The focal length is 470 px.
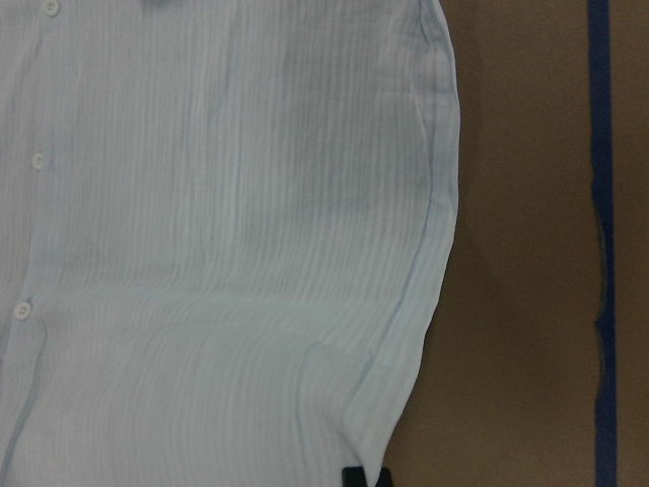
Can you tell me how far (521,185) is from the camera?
0.24m

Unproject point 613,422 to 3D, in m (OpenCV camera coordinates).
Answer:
(0.144, 0.090, 0.234)

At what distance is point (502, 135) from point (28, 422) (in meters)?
0.36

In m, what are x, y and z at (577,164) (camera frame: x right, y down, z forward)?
(0.128, -0.039, 0.238)

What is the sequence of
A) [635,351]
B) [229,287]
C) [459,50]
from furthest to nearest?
[229,287], [459,50], [635,351]

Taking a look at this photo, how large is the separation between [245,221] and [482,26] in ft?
0.57

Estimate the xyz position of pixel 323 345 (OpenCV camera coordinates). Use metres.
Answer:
(-0.001, 0.056, 0.255)

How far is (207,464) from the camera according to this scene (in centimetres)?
25.5

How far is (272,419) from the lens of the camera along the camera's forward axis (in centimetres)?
24.1

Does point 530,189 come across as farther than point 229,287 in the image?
No

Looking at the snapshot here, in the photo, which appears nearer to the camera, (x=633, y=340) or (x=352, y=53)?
(x=633, y=340)

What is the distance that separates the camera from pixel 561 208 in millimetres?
240

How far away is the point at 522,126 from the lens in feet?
0.80

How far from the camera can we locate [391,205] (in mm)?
264

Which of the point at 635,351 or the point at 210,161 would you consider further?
the point at 210,161

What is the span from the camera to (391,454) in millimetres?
266

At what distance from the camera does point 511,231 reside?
0.25 m

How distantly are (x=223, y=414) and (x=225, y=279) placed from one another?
80 millimetres

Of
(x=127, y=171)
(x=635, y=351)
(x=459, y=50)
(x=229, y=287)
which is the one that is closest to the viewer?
(x=635, y=351)

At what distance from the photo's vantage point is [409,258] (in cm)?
26.0

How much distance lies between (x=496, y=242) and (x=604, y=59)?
0.346ft

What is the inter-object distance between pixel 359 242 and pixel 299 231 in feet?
0.12

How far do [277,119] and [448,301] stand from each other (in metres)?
0.15
